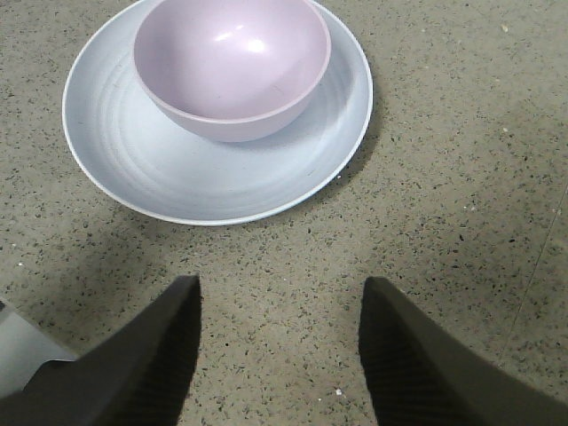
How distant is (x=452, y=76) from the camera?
35.7cm

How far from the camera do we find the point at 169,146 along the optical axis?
1.035 ft

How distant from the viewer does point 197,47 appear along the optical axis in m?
0.346

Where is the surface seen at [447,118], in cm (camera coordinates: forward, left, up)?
(33.8, -12.5, 6.2)

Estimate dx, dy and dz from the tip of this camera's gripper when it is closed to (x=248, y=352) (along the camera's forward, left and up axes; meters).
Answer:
(0.143, 0.021, -0.061)

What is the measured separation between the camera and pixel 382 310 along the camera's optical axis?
101 millimetres

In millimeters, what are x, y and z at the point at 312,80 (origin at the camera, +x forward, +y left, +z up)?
(309, -21, 84)

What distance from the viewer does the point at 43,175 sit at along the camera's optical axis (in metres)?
0.319

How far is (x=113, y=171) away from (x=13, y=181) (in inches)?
3.21

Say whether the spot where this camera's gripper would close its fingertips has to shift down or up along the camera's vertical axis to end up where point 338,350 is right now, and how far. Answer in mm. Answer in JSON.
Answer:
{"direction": "down", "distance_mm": 59}

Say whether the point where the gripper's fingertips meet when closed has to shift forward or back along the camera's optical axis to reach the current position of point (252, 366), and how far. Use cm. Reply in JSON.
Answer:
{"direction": "forward", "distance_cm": 14.0}

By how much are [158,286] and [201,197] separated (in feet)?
0.208

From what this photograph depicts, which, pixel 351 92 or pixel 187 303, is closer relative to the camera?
pixel 187 303

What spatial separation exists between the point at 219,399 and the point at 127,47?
0.265 metres

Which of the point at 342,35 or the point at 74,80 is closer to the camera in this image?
the point at 74,80

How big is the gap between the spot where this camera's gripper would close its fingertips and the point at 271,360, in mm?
156

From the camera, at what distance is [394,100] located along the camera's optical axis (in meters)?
0.347

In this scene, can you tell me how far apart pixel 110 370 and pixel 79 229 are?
9.91 inches

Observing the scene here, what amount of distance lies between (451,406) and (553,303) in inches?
9.96

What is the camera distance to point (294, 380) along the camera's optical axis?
257mm

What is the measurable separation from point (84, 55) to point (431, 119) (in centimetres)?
26.3

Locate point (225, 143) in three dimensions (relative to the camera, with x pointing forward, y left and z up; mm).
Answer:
(317, 41, 41)

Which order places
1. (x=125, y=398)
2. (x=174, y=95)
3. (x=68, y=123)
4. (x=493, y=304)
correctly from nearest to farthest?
1. (x=125, y=398)
2. (x=493, y=304)
3. (x=68, y=123)
4. (x=174, y=95)

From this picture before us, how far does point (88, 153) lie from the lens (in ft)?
0.962

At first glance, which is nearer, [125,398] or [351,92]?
[125,398]

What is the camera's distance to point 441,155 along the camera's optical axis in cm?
32.3

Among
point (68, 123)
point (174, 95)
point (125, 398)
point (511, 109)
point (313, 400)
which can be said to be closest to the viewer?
point (125, 398)
